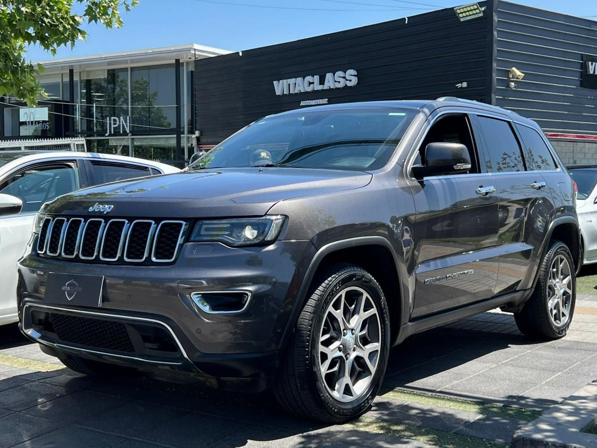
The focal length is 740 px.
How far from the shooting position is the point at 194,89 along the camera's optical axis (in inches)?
1143

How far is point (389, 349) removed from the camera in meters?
4.36

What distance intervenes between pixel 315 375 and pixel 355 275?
595 mm

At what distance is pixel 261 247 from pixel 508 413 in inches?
71.2

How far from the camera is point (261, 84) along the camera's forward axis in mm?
23523

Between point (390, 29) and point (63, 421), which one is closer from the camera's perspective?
point (63, 421)

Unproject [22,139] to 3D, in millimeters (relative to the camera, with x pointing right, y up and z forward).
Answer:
(-11405, 3478, 30667)

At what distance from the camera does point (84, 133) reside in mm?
32969

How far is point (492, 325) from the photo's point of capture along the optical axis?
23.2 feet

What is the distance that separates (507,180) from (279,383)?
106 inches

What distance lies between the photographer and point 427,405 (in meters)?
4.40

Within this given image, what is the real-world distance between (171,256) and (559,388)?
2709 mm

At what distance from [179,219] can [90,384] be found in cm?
183

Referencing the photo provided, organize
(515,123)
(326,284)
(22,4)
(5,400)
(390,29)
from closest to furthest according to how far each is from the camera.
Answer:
(326,284) → (5,400) → (515,123) → (22,4) → (390,29)

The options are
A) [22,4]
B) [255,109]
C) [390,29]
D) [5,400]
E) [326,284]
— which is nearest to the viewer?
[326,284]

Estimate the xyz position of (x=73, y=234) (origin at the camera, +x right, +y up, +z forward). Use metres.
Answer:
(-1.22, -0.05, 4.04)

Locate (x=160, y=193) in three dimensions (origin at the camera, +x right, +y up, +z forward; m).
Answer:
(-0.73, 0.16, 3.91)

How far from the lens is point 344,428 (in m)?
3.97

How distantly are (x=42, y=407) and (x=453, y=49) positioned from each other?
1554 centimetres

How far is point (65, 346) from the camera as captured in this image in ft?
13.2

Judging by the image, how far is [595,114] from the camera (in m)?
20.6

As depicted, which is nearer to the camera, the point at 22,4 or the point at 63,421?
the point at 63,421

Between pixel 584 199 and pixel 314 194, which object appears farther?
pixel 584 199
